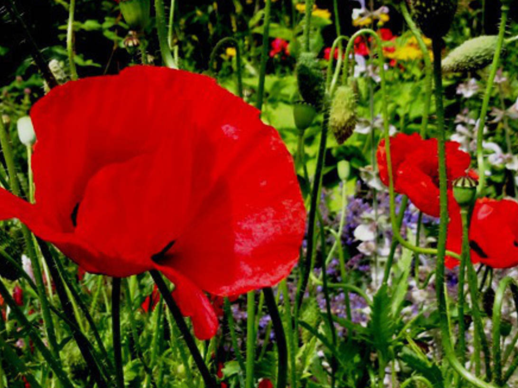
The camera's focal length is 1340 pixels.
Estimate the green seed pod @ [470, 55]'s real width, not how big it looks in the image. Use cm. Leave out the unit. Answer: 1.0
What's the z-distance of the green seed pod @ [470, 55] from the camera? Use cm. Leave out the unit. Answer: 41.5
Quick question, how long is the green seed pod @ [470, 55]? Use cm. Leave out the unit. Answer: 2.0
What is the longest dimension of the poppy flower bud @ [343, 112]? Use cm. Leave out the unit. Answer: 1.9
